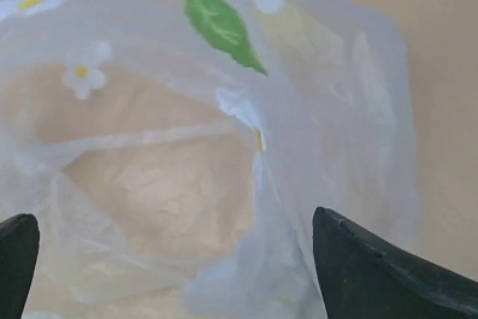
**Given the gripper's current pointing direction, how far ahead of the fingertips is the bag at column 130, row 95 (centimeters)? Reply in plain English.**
Along the gripper's pointing direction, the bag lies ahead of the fingertips by 21.6 cm.

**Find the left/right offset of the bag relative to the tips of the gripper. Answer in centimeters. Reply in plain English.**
The off-center distance of the bag from the gripper centerline is 4.3 cm to the left.

